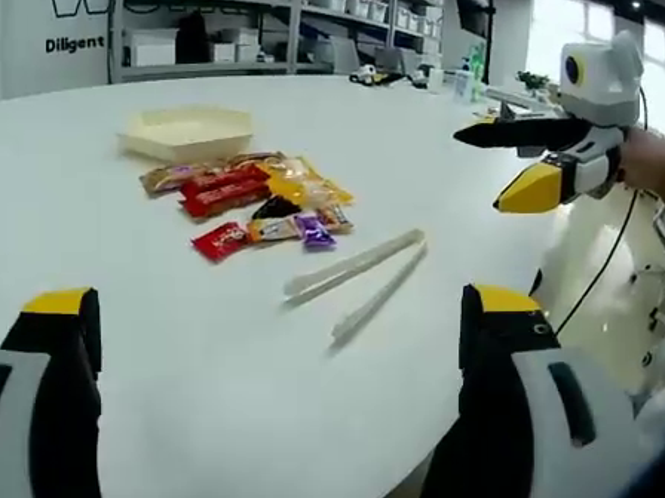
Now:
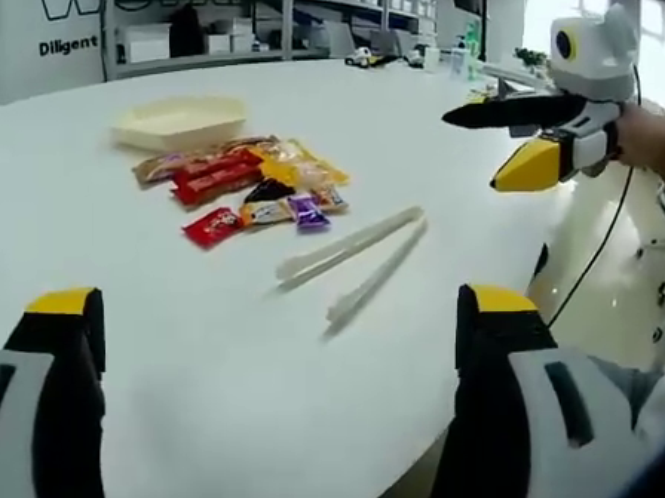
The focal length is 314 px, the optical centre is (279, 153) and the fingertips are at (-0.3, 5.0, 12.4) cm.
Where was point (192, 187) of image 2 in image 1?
[201, 200]
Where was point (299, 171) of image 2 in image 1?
[305, 189]
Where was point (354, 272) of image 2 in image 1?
[358, 291]
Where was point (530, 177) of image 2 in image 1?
[532, 200]
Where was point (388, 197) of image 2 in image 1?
[391, 218]
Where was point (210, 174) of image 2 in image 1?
[218, 187]
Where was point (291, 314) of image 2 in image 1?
[296, 330]
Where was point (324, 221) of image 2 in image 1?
[329, 240]
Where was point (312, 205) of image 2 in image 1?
[318, 224]
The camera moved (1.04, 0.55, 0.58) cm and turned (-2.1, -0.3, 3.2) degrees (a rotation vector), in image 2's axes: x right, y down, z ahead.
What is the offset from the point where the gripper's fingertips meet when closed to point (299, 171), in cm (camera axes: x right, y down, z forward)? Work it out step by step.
In image 1: (305, 189)
Lens distortion: small
Without the rotation = (305, 189) rotated by (2.1, 0.3, -3.2) degrees = (308, 176)
Shift in x = 308 - 299 = 9 px, too small to triangulate
Estimated depth ~ 30.6 cm
Right of the camera = (x - centre x) * depth / focal length = (299 - 279) * 30.6 / 314 = 1.9 cm
Down from the camera = (y - centre y) * depth / focal length = (171 - 153) * 30.6 / 314 = 1.8 cm
From the fingertips = (right, down, depth) - fingertips = (1.9, 1.8, 30.6) - (-0.3, 5.0, 12.4) = (2.2, -3.2, 18.2) cm
Between the fingers? no
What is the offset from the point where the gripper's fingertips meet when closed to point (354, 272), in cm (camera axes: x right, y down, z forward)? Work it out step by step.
In image 1: (358, 291)
Lens distortion: too large to triangulate
Estimated depth ~ 20.0 cm
Right of the camera ~ 5.1 cm
Down from the camera ~ 8.2 cm
From the fingertips = (right, down, depth) - fingertips = (5.1, 8.2, 20.0) - (-0.3, 5.0, 12.4) = (5.4, 3.2, 7.6) cm
Between the fingers? no
